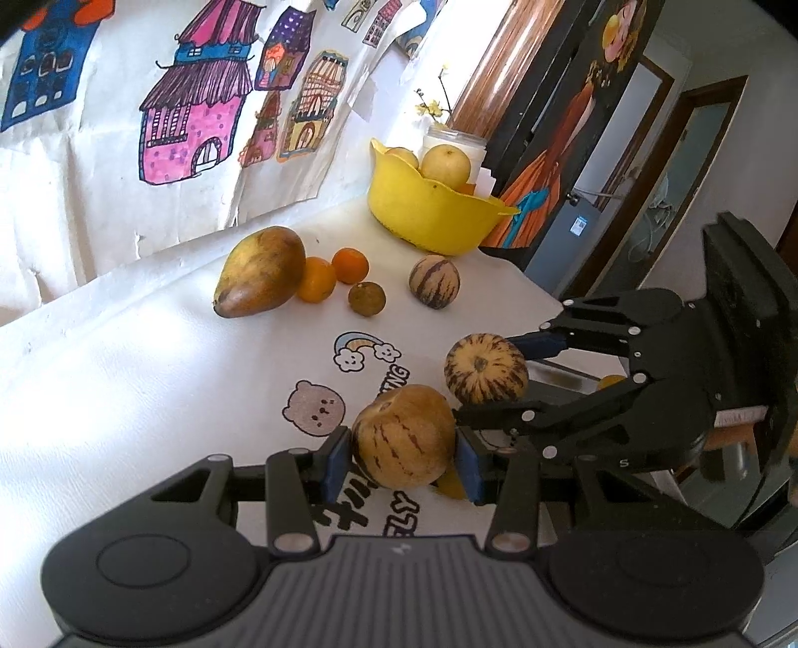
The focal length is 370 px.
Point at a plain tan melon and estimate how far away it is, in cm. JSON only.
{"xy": [404, 443], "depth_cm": 13.4}
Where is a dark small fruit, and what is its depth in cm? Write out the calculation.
Position in the image: (367, 298)
Edge pixels: (347, 299), (386, 299)
Span in pixels = 386 - 347 = 39 px
Real span ≈ 2.9 cm
Depth = focal length × real span / span in pixels = 370 × 2.9 / 39 = 27.5 cm
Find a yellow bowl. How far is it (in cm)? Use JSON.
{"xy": [434, 219], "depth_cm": 41.2}
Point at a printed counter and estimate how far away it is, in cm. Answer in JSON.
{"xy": [150, 379], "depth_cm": 15.1}
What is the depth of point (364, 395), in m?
0.22
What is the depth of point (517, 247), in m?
1.26
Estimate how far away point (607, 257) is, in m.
2.11
